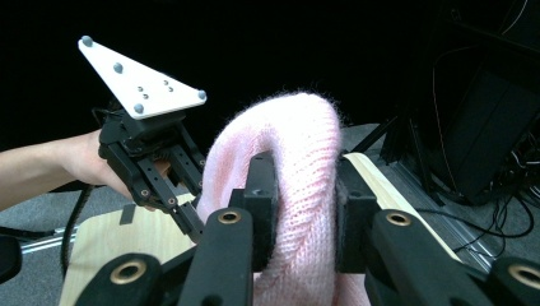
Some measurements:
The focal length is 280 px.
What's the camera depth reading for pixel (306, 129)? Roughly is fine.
about 91 mm
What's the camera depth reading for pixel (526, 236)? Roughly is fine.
about 1277 mm
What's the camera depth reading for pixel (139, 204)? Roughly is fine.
about 229 mm
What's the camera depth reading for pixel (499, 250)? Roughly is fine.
about 1221 mm
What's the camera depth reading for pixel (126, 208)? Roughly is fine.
about 528 mm
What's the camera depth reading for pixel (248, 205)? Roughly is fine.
about 75 mm
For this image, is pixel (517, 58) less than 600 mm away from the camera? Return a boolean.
false
